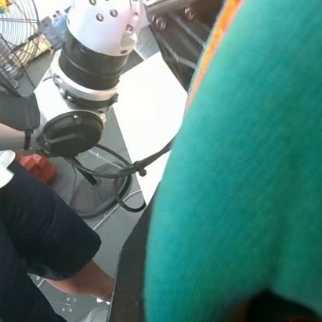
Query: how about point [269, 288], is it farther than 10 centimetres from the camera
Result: No
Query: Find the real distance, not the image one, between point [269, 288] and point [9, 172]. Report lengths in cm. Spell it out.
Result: Sixty-three centimetres
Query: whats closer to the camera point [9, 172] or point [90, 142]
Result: Point [90, 142]
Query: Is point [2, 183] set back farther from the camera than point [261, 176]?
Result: Yes
